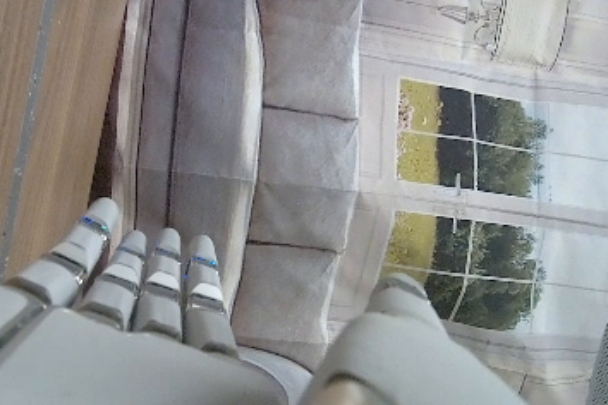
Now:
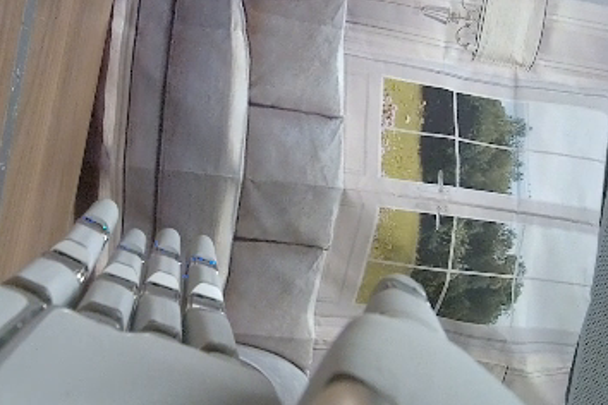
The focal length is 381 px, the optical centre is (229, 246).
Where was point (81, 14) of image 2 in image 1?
[96, 17]
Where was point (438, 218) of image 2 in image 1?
[455, 222]
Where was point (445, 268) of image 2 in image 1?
[462, 273]
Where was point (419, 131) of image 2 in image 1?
[436, 133]
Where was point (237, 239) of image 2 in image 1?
[250, 242]
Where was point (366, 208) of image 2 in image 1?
[382, 212]
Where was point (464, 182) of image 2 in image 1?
[482, 186]
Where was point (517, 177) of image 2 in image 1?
[538, 180]
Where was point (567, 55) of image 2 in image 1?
[591, 55]
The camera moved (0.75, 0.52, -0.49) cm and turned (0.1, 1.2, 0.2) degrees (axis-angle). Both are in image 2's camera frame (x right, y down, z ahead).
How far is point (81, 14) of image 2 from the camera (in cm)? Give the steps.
Match in image 1: (96, 17)
Lens distortion: small, but non-square pixels can throw off triangulation
Depth: about 40.5 cm
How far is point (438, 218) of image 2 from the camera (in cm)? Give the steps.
Match in image 1: (455, 222)
Lens distortion: small
Corrected for the turn = (455, 222) rotated by (-0.1, -1.2, -0.2) degrees = (444, 222)
Parallax in x = 444 - 438 = 6 px, too small to triangulate
Depth: about 58.1 cm
